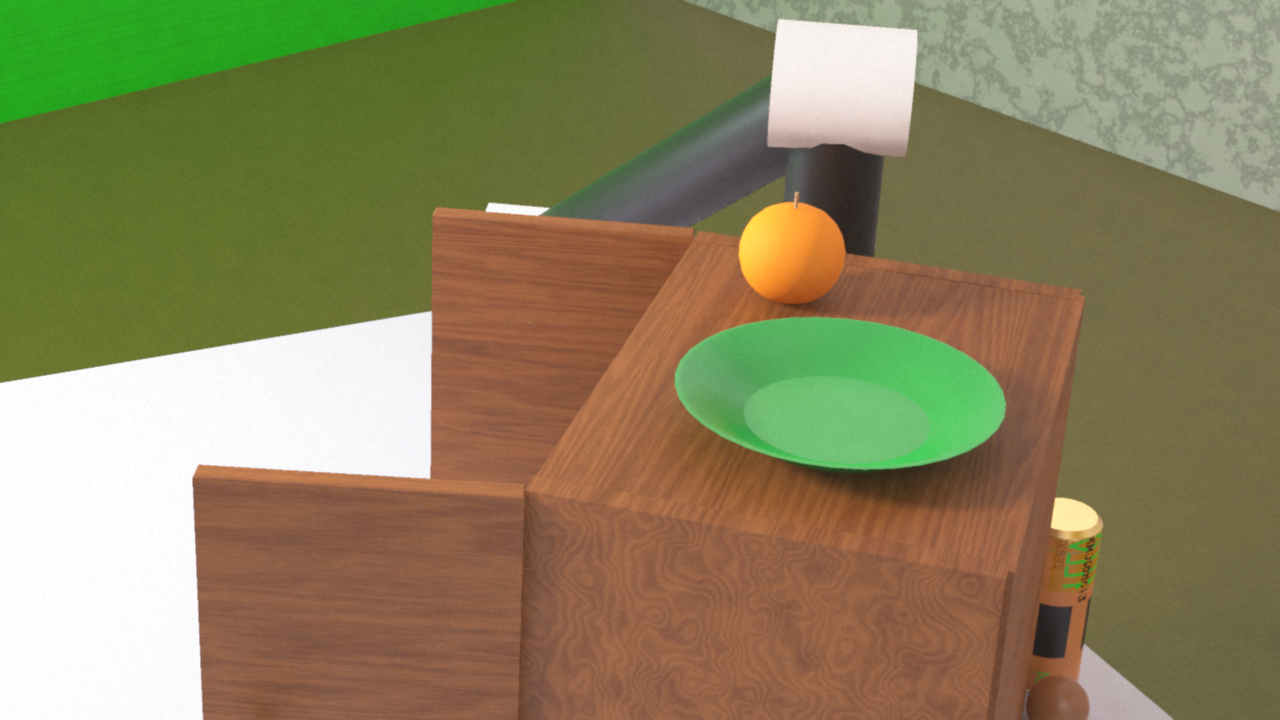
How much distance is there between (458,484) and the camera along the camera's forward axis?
3.933ft

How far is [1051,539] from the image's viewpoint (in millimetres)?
1547

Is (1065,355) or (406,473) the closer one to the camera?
(1065,355)

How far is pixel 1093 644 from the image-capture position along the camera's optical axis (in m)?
2.987

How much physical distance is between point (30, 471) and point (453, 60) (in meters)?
3.187

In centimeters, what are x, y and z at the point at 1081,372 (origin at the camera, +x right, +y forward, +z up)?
(71.4, 370.6, -2.0)

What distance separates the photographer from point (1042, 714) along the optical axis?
1.540 m

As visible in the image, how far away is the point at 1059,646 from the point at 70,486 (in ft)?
2.541

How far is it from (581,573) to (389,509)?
106 millimetres

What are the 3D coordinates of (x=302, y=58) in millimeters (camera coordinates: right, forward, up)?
(-719, 4882, 643)

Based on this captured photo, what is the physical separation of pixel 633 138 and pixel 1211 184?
1134 millimetres

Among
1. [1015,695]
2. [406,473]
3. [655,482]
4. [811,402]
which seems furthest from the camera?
[406,473]

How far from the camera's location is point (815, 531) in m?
1.172

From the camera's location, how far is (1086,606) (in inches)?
62.17

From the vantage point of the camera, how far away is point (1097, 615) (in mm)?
3051

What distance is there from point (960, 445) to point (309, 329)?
258.4 centimetres

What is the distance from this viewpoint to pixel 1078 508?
1574 mm

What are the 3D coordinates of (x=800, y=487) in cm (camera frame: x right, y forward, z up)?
(8.5, 121.4, -6.8)

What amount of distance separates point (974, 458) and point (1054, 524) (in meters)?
0.321

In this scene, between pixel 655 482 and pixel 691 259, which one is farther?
pixel 691 259

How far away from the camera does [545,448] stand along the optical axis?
1589mm

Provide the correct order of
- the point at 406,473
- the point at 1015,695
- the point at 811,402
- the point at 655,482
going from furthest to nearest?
the point at 406,473 → the point at 1015,695 → the point at 811,402 → the point at 655,482

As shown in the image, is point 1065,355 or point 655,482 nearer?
point 655,482
